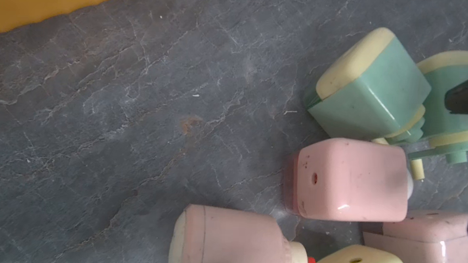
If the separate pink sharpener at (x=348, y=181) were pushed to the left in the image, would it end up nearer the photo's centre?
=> yes
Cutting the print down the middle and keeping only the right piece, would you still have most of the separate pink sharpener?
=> yes
